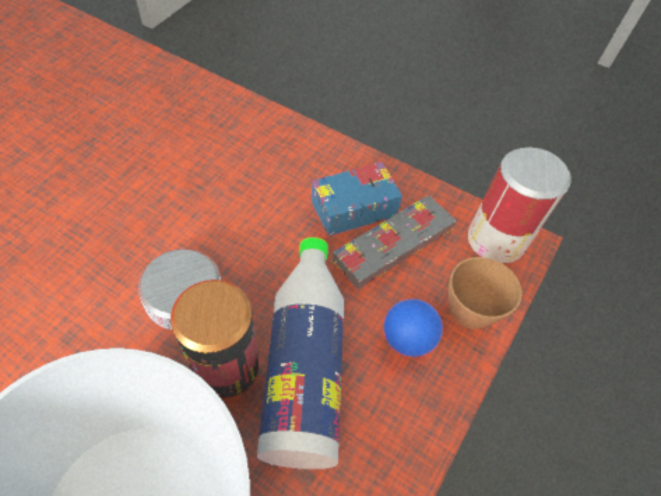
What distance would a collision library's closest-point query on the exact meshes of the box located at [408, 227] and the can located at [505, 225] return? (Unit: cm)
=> Approx. 1.7 centimetres.
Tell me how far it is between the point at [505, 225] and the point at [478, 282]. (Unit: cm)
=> Approx. 6.7 centimetres.
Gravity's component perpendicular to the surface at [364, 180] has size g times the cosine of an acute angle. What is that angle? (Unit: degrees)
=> Approx. 0 deg.
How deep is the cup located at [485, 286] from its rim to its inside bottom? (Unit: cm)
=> Approx. 4.5 centimetres.
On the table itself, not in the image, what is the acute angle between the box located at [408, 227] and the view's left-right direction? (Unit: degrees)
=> Approx. 37 deg.
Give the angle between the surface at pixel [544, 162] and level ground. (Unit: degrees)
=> Approx. 0 deg.
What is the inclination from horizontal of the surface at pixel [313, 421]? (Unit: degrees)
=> Approx. 19 deg.
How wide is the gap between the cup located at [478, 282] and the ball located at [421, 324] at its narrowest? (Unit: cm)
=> Approx. 2.0 centimetres.
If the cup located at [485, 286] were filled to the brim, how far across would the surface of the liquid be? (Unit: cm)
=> Approx. 6.6 centimetres.
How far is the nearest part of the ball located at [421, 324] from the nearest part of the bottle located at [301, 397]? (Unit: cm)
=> Approx. 4.1 centimetres.
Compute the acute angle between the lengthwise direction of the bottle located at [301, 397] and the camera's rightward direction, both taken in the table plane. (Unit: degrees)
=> Approx. 87 deg.
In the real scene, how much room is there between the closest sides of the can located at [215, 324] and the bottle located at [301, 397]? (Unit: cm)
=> Approx. 1.1 centimetres.
